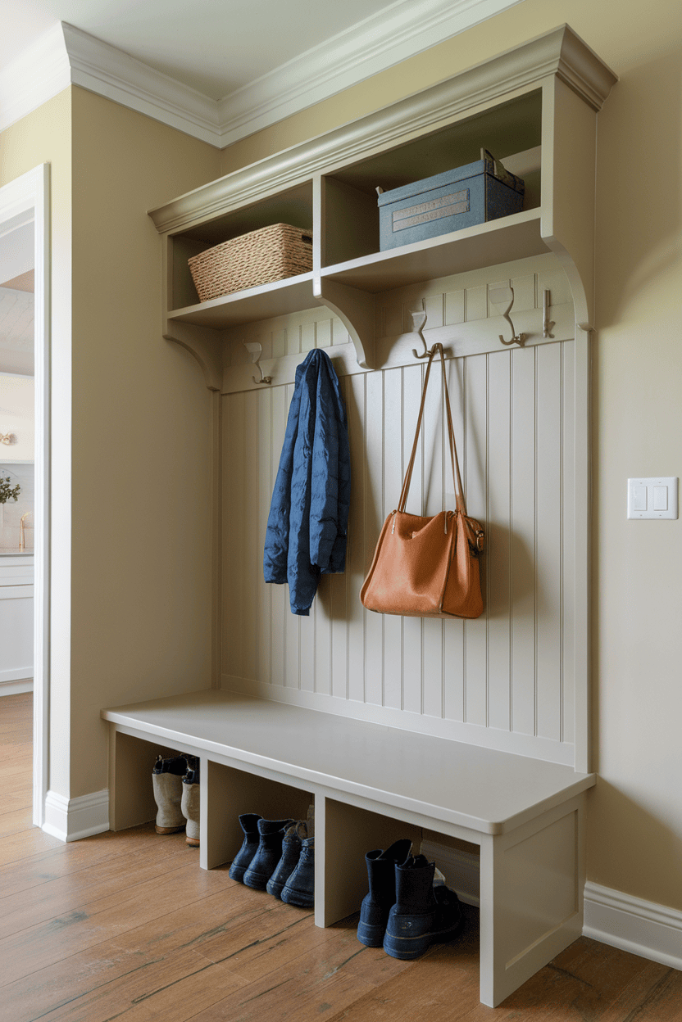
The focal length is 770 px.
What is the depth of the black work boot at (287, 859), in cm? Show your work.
Endpoints: (300, 820), (272, 895)
True size ≈ 21.7 cm
Size in the image = √((300 − 272)² + (895 − 820)²) = 80 px
Distance = focal length × true size / size in the image = 770 × 21.7 / 80 = 208.9 cm
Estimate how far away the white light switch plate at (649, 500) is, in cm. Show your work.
Endpoints: (627, 498), (677, 498)
True size ≈ 11.9 cm
Size in the image = 677 − 627 = 50 px
Distance = focal length × true size / size in the image = 770 × 11.9 / 50 = 183.3 cm
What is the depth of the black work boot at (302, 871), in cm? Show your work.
Endpoints: (302, 839), (301, 907)
True size ≈ 17.7 cm
Size in the image = √((302 − 301)² + (907 − 839)²) = 68 px
Distance = focal length × true size / size in the image = 770 × 17.7 / 68 = 200.4 cm
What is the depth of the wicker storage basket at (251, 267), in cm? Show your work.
Endpoints: (192, 276), (312, 241)
True size ≈ 38.9 cm
Size in the image = √((312 − 192)² + (276 − 241)²) = 125 px
Distance = focal length × true size / size in the image = 770 × 38.9 / 125 = 239.6 cm
